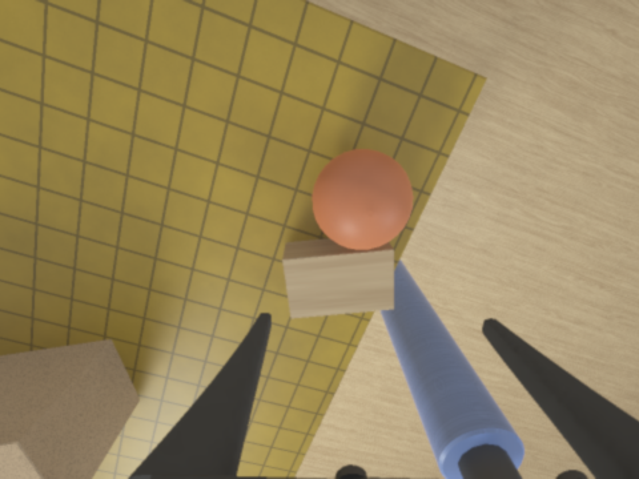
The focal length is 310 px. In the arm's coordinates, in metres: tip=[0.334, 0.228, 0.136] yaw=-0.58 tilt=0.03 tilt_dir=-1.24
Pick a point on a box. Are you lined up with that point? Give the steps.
Box: at (12, 415)
Going straight down, the gripper lands at: (349, 239)
Error right in the picture ~ -0.226 m
Error up in the picture ~ -0.128 m
Picture right, in the arm's axes = (cos(yaw), sin(yaw)) = (cos(-0.58), sin(-0.58)) = (0.836, -0.548)
Picture up, in the arm's axes = (-sin(yaw), cos(yaw)) = (0.548, 0.836)
Move = error right * picture right + error up * picture up = -0.226 * (0.836, -0.548) + (-0.128) * (0.548, 0.836) = (-0.259, 0.017) m
New position = tip + move = (0.334, 0.228) + (-0.259, 0.017) = (0.075, 0.245) m
Length of the move = sqrt((-0.259)**2 + 0.017**2) = 0.260 m
Lined up (within 0.02 m)? 0.260 >= 0.02, so no
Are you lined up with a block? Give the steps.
Block: at (337, 278)
Going straight down, the gripper lands at: (349, 239)
Error right in the picture ~ -0.003 m
Error up in the picture ~ -0.040 m
Picture right, in the arm's axes = (cos(yaw), sin(yaw)) = (cos(-0.58), sin(-0.58)) = (0.836, -0.548)
Picture up, in the arm's axes = (-sin(yaw), cos(yaw)) = (0.548, 0.836)
Move = error right * picture right + error up * picture up = -0.003 * (0.836, -0.548) + (-0.040) * (0.548, 0.836) = (-0.024, -0.032) m
New position = tip + move = (0.334, 0.228) + (-0.024, -0.032) = (0.310, 0.196) m
Length of the move = sqrt((-0.024)**2 + (-0.032)**2) = 0.040 m
Lined up (within 0.02 m)? 0.040 >= 0.02, so no
